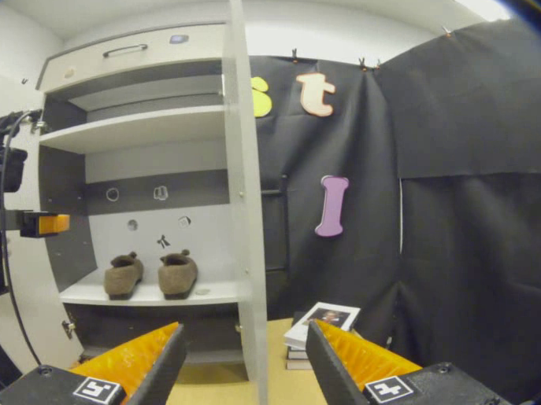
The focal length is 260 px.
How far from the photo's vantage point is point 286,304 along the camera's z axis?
1064 mm

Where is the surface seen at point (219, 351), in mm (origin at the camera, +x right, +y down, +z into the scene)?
(-119, 422, 516)

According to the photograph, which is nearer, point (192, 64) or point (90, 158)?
point (192, 64)

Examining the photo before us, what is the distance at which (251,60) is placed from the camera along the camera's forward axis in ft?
3.48

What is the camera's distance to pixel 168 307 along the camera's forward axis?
2.329 ft

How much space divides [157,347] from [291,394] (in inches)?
24.74

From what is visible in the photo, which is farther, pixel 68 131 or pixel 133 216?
pixel 133 216

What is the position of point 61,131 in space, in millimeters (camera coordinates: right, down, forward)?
(-465, -206, 407)

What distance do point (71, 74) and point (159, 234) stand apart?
2.029 ft

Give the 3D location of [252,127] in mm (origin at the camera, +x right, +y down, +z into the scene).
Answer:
(-17, -88, 251)

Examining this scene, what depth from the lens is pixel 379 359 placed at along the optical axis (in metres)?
0.08

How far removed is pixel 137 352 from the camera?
0.09 metres

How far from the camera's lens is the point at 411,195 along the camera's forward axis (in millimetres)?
1034

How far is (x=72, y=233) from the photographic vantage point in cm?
55.1

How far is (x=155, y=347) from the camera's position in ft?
0.32

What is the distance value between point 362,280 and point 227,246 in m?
0.73

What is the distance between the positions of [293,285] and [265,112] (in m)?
0.90

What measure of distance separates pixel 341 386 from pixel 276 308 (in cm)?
108.5

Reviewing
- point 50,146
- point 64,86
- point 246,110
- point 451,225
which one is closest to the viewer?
point 246,110

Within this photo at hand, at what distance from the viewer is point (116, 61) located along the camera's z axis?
42.1 centimetres

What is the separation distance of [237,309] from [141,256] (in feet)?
1.23

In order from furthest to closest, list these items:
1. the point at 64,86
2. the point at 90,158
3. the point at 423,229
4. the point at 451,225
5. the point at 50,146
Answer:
the point at 423,229, the point at 451,225, the point at 90,158, the point at 50,146, the point at 64,86

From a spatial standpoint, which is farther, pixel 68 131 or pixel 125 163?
pixel 125 163
